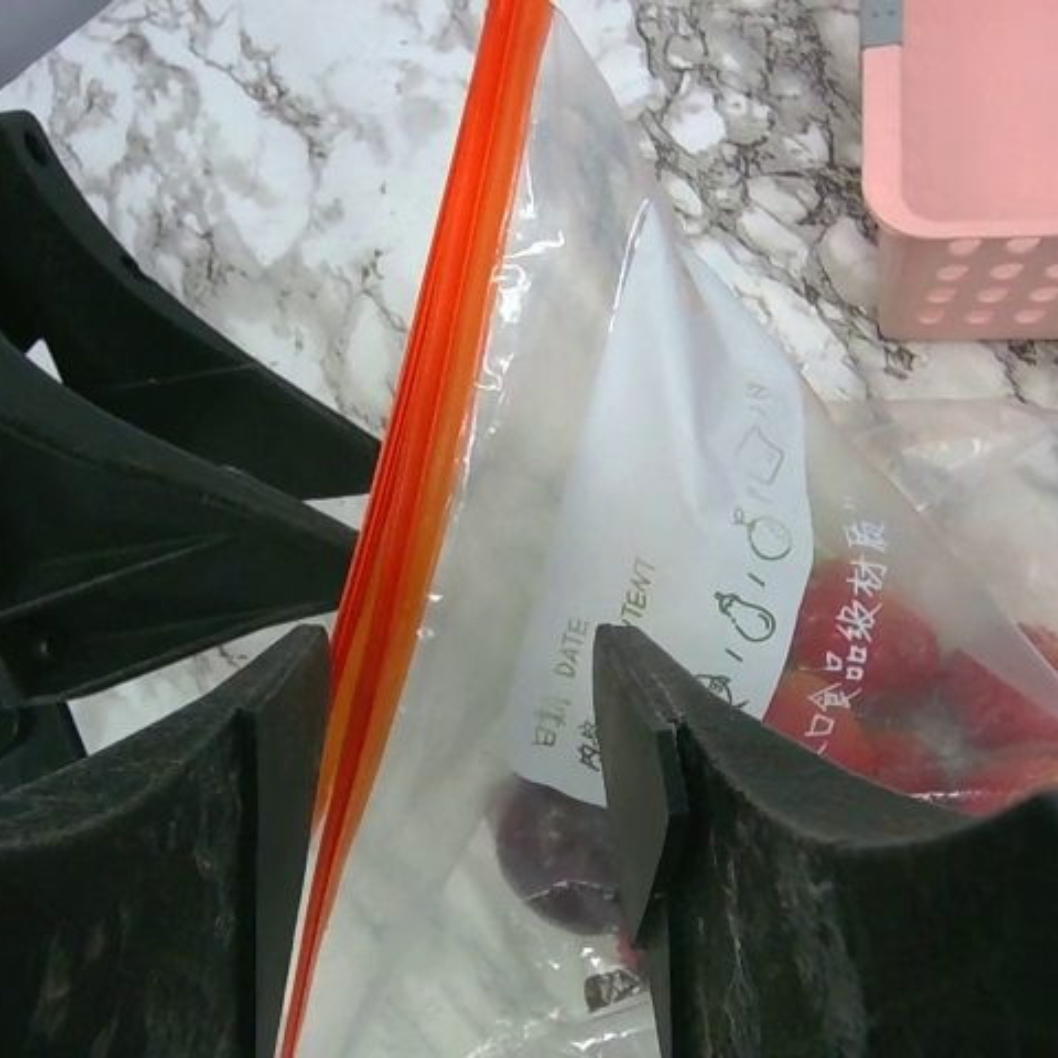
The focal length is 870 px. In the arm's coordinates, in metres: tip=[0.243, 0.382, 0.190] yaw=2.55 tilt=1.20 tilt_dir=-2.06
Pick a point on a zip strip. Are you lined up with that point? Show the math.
Zip strip: at (433, 419)
Where the gripper would land if lowered vertically: (498, 662)
Error right in the picture ~ -0.003 m
Error up in the picture ~ 0.039 m
Picture right, in the arm's axes = (cos(yaw), sin(yaw)) = (cos(2.55), sin(2.55)) = (-0.830, 0.558)
Picture up, in the arm's axes = (-sin(yaw), cos(yaw)) = (-0.558, -0.830)
Move = error right * picture right + error up * picture up = -0.003 * (-0.830, 0.558) + 0.039 * (-0.558, -0.830) = (-0.019, -0.034) m
New position = tip + move = (0.243, 0.382) + (-0.019, -0.034) = (0.224, 0.348) m
Distance to move = sqrt((-0.019)**2 + (-0.034)**2) = 0.039 m
Lined up (within 0.02 m)? 0.039 >= 0.02, so no
